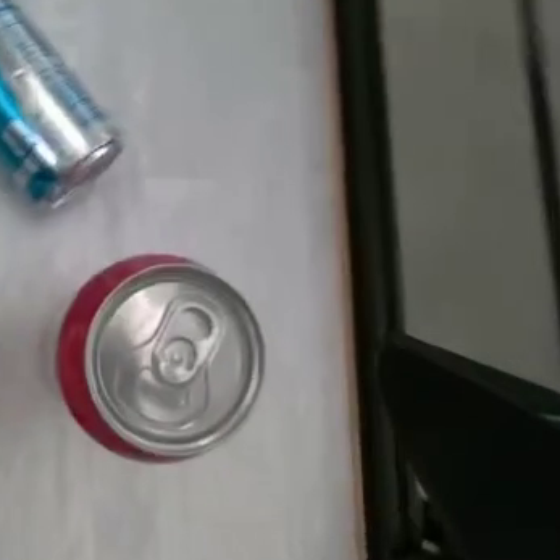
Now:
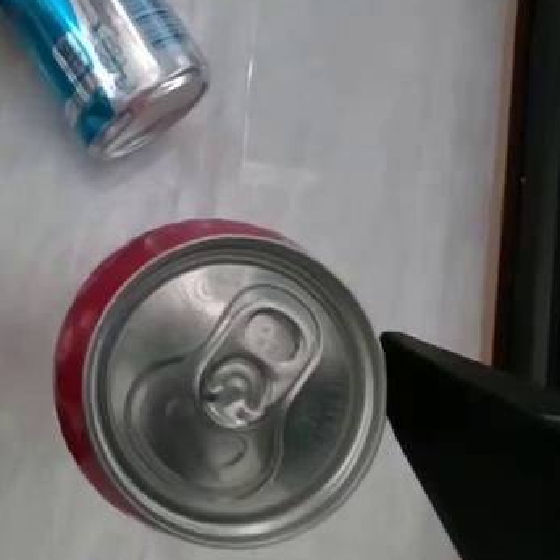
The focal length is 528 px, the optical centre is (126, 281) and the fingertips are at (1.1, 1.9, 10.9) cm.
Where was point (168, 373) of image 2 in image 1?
[135, 356]
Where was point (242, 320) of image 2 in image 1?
[176, 317]
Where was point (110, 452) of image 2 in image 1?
[108, 411]
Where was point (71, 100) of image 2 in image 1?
[21, 170]
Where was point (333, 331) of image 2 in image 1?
[230, 315]
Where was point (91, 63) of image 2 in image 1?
[35, 142]
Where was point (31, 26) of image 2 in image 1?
out of view
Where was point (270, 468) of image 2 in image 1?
[205, 403]
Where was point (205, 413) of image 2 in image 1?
[162, 377]
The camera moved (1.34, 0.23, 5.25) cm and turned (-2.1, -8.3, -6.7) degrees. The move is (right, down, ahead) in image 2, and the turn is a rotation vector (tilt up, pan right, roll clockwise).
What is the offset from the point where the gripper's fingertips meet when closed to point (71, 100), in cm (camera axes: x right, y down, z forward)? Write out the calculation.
Match in image 1: (21, 170)
Lens distortion: small
Corrected for the turn = (21, 170) rotated by (2.1, 8.3, 6.7) degrees = (113, 145)
Shift in y = 145 − 100 = 45 px
Pixels from centre = 145 − 281 = -136 px
Depth = (focal length × move down − pixels from centre × move ahead) ÷ shift = (528 × 0.23 − (-136) × 5.25) ÷ 45 = (121.44 − (-714)) ÷ 45 = 835.44 ÷ 45 = 18.6 cm
Right of the camera = (x − centre x) × depth ÷ focal length = (71 − 126) × 18.6 ÷ 528 = -1.9 cm
Down from the camera = (y − centre y) × depth ÷ focal length = (100 − 281) × 18.6 ÷ 528 = -6.4 cm
From the fingertips = (right, down, depth) − fingertips = (-1.9, -6.4, 18.6) − (1.1, 1.9, 10.9) = (-3.0, -8.3, 7.7) cm
Between the fingers? no
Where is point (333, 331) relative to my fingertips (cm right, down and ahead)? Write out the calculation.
Match in image 1: (230, 315)
Lens distortion: small
Corrected for the turn = (230, 315) rotated by (2.1, 8.3, 6.7) degrees = (308, 314)
Shift in x = 308 − 333 = -25 px
Pixels from centre = 308 − 126 = 182 px
Depth = (focal length × move right − pixels from centre × move ahead) ÷ shift = (528 × 1.34 − 182 × 5.25) ÷ (-25) = (707.52 − 955.5) ÷ (-25) = -247.98 ÷ (-25) = 9.9 cm
Right of the camera = (x − centre x) × depth ÷ focal length = (333 − 126) × 9.9 ÷ 528 = 3.9 cm
Down from the camera = (y − centre y) × depth ÷ focal length = (331 − 281) × 9.9 ÷ 528 = 0.9 cm
From the fingertips = (right, down, depth) − fingertips = (3.9, 0.9, 9.9) − (1.1, 1.9, 10.9) = (2.8, -1.0, -1.0) cm
Between the fingers? maybe
